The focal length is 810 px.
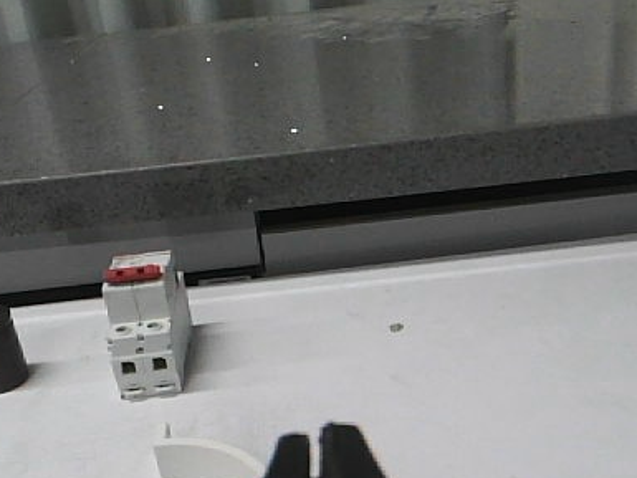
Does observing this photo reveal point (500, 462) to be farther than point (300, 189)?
No

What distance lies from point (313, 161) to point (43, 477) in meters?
0.257

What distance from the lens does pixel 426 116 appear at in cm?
58.9

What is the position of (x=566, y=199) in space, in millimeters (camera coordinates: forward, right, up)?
(586, 177, 28)

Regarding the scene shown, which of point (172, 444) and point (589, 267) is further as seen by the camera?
point (589, 267)

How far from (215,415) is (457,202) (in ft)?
0.821

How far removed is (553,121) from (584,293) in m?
0.116

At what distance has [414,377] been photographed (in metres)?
0.457

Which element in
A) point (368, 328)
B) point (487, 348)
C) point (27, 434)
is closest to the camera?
point (27, 434)

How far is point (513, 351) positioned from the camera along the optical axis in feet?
1.550

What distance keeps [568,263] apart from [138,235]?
0.985 ft

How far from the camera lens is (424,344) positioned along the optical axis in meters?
0.488

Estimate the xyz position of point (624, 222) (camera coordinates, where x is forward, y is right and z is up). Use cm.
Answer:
(59.3, 22.1, 1.2)

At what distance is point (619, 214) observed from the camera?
591mm

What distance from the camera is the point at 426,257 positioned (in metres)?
0.599

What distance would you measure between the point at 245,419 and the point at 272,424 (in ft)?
0.054

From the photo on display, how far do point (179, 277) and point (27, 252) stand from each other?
0.138 metres

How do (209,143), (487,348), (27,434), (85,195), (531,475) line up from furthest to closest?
(209,143) → (85,195) → (487,348) → (27,434) → (531,475)

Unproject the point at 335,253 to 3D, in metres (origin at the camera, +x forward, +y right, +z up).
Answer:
(0.596, 0.012, -0.011)

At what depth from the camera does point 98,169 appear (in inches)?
21.73

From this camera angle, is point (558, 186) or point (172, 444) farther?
point (558, 186)

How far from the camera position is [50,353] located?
0.527 meters

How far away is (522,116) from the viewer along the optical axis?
565mm
